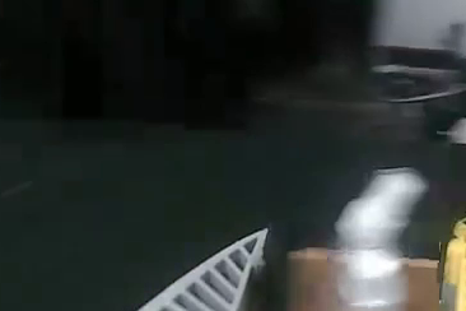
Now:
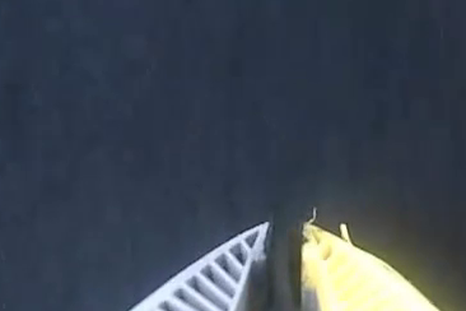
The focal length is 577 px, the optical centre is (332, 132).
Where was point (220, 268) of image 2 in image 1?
on the gripper
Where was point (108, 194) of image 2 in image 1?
out of view
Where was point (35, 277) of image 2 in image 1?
out of view
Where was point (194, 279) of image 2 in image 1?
on the gripper
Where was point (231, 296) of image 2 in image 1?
on the gripper
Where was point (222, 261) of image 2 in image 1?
on the gripper
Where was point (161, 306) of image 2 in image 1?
on the gripper
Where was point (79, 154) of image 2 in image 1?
out of view
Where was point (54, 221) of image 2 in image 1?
out of view
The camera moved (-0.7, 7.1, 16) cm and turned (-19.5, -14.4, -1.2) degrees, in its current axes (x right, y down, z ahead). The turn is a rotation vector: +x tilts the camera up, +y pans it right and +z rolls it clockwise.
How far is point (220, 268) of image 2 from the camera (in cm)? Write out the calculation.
In image 1: it moves with the camera, so can't triangulate
Estimated depth ≈ 11.2 cm
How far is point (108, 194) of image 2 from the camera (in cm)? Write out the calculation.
In image 1: out of view, so can't triangulate
Estimated depth ≈ 19.0 cm
